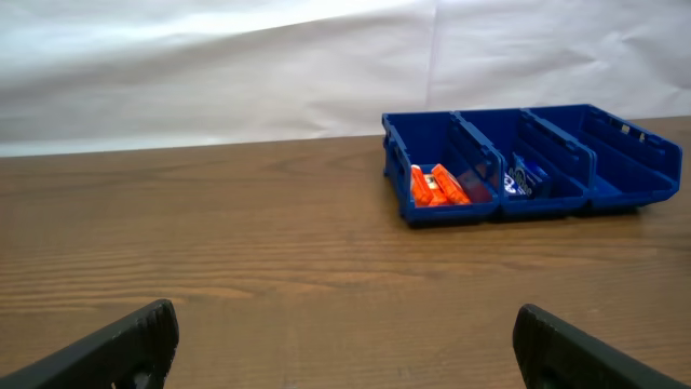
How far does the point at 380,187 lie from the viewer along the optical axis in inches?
18.67

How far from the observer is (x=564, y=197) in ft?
1.301

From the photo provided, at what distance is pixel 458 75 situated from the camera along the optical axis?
57.4 cm

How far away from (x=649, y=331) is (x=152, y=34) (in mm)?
663

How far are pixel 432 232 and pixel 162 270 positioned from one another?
285mm

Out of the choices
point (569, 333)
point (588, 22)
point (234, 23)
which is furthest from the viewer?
point (588, 22)

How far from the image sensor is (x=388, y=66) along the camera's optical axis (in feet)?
1.828

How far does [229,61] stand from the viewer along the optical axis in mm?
534

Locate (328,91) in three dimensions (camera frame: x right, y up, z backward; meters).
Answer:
(-0.015, 0.170, -0.571)

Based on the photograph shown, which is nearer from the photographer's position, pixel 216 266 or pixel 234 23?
pixel 216 266

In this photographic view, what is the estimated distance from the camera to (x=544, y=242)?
14.46 inches

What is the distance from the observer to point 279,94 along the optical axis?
22.34 inches

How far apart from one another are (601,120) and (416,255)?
12.85 inches

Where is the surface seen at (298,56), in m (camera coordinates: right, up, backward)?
(-0.061, 0.214, -0.538)

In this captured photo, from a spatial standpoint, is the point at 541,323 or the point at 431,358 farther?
the point at 431,358

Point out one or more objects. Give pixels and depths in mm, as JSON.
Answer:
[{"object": "white wall", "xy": [216, 65], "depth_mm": 537}, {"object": "tray", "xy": [545, 204], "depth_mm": 376}]

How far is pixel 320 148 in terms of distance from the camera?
0.580 metres

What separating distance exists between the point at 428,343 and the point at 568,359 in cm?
22.0
